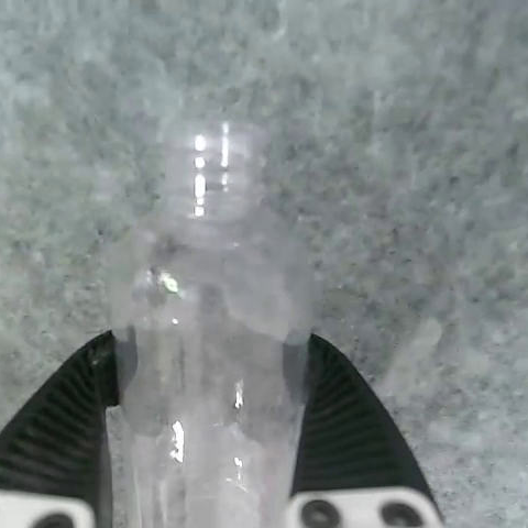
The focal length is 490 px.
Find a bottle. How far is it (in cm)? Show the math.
Pixel: (211, 285)
Edge pixels: (112, 325), (310, 325)
Apparent size = 310 - 112 = 198 px
Actual size ~ 4.9 cm
Distance = focal length * actual size / apparent size = 490 * 4.9 / 198 = 12.1 cm
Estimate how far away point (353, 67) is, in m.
0.10
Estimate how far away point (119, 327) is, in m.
0.12
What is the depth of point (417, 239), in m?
0.12
